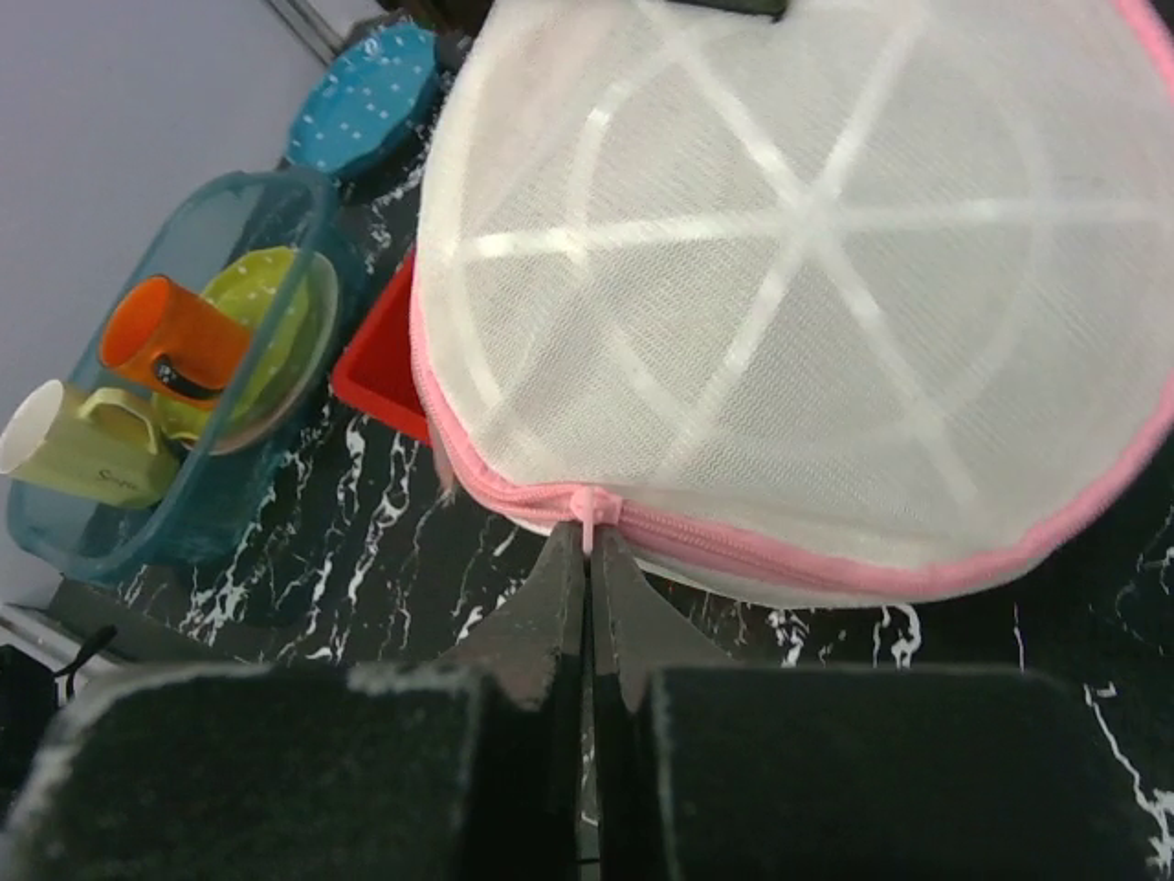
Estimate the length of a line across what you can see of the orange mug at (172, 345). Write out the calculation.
True span ≈ 8.2 cm
Edge pixels: (149, 387), (199, 297)
Apparent span = sqrt((199 - 149)^2 + (387 - 297)^2) = 103 px
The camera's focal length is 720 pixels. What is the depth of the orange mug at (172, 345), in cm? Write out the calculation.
Distance from the camera = focal length * true span / apparent span = 720 * 8.2 / 103 = 57.3 cm
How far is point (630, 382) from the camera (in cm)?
14.3
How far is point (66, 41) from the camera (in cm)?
68.2
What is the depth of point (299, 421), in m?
0.59
